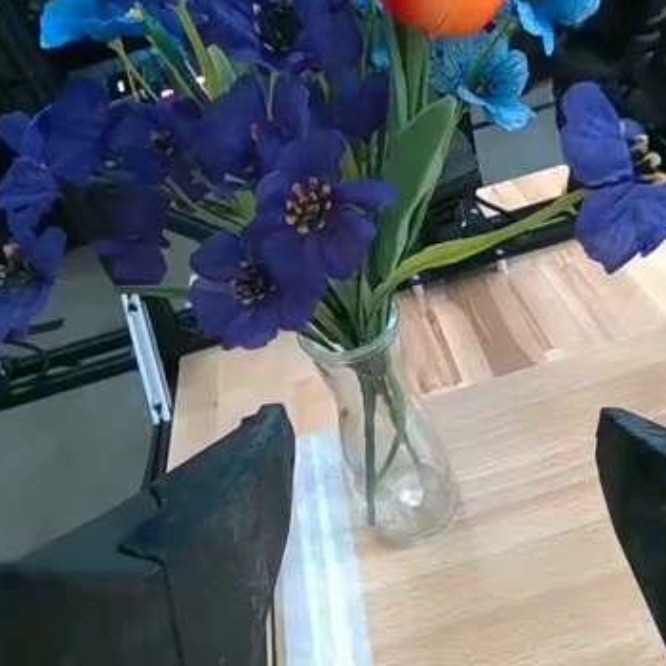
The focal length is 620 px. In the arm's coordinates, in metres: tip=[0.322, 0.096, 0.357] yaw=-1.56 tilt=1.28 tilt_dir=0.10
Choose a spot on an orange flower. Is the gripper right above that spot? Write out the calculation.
Orange flower: pixel (448, 8)
Spot straight below the gripper: below the image
Gap right in the image ≈ 0.015 m
Gap up in the image ≈ 0.077 m
Image right, in the arm's axes = (cos(yaw), sin(yaw)) = (cos(-1.56), sin(-1.56)) = (0.011, -1.000)
Image up, in the arm's axes = (-sin(yaw), cos(yaw)) = (1.000, 0.011)
Move = gap right * image right + gap up * image up = 0.015 * (0.011, -1.000) + 0.077 * (1.000, 0.011) = (0.077, -0.014) m
Target = tip + move = (0.322, 0.096) + (0.077, -0.014) = (0.399, 0.082) m
Distance to move = sqrt(0.077^2 + (-0.014)^2) = 0.078 m
Lined up (within 0.02 m)? 0.078 >= 0.02, so no
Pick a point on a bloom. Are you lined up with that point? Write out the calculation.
Bloom: pixel (248, 305)
Spot straight below the gripper: below the image
Gap right in the image ≈ -0.051 m
Gap up in the image ≈ 0.054 m
Image right, in the arm's axes = (cos(yaw), sin(yaw)) = (cos(-1.56), sin(-1.56)) = (0.011, -1.000)
Image up, in the arm's axes = (-sin(yaw), cos(yaw)) = (1.000, 0.011)
Move = gap right * image right + gap up * image up = -0.051 * (0.011, -1.000) + 0.054 * (1.000, 0.011) = (0.053, 0.052) m
Target = tip + move = (0.322, 0.096) + (0.053, 0.052) = (0.375, 0.148) m
Distance to move = sqrt(0.053^2 + 0.052^2) = 0.074 m
Lined up (within 0.02 m)? 0.074 >= 0.02, so no
